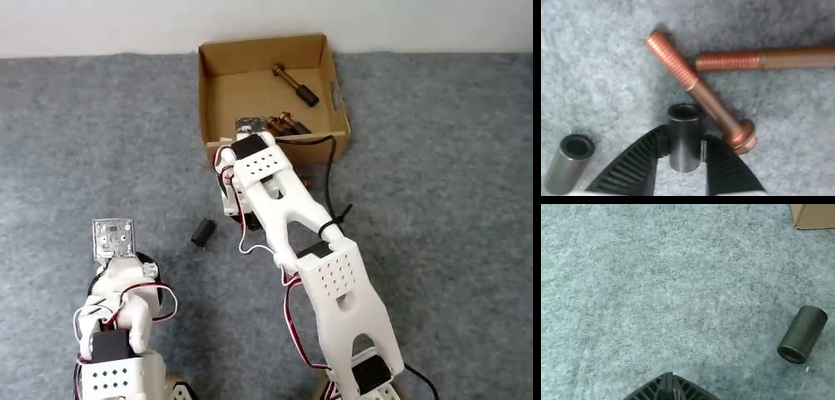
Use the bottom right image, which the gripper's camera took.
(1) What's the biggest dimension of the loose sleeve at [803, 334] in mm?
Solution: 37 mm
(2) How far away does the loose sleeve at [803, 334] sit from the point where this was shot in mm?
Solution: 158 mm
